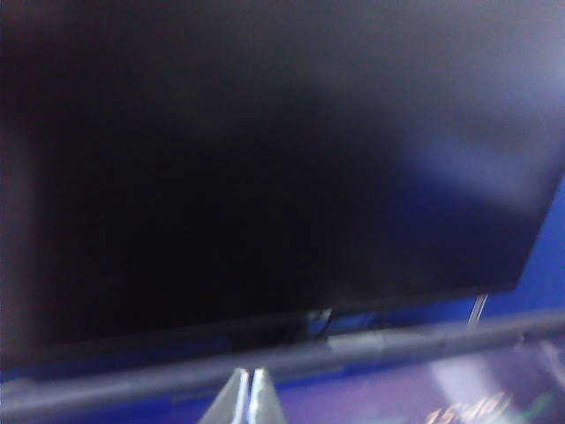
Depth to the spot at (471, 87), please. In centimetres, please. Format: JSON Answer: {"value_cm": 33.0}
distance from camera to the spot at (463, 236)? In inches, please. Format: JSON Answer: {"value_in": 16.0}
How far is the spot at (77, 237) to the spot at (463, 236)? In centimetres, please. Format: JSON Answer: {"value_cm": 34.5}
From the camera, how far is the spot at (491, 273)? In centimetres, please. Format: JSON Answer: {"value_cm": 45.7}
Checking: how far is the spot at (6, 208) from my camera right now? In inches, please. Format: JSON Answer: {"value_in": 8.5}
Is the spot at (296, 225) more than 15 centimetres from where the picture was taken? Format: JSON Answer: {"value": true}
